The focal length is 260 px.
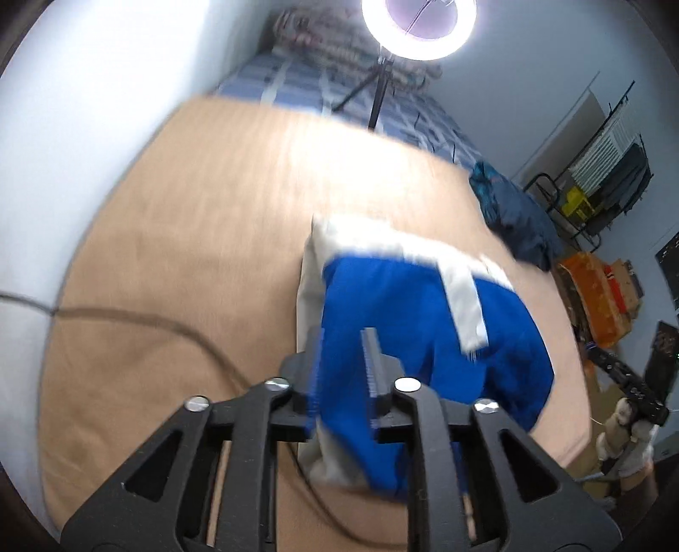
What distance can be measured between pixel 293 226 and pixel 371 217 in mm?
127

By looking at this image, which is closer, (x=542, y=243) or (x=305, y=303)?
(x=305, y=303)

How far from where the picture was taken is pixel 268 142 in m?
0.393

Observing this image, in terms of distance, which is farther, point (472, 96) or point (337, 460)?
point (472, 96)

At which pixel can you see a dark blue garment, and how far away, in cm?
[517, 221], 48.6 cm

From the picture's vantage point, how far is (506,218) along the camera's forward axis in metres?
0.491

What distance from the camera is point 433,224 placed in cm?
44.1

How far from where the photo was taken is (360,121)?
2.002 ft

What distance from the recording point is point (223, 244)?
25.8 cm

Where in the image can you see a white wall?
[85, 127]

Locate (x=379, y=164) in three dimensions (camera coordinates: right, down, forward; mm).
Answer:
(77, -207, 485)

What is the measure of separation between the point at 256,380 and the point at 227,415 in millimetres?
147

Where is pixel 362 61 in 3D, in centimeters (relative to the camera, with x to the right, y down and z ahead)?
(8.7, -81.9, 78.3)

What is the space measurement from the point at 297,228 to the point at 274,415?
0.266 metres

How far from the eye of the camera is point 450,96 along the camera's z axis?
4.751ft

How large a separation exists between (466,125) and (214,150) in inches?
79.36

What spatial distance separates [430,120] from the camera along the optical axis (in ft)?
3.045

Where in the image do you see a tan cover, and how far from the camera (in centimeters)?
(191, 212), 26.2 centimeters

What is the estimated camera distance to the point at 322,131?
483mm

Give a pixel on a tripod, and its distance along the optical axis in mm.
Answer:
[380, 91], 516 mm

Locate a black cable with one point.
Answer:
[169, 327]

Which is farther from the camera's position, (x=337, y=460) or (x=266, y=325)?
(x=266, y=325)
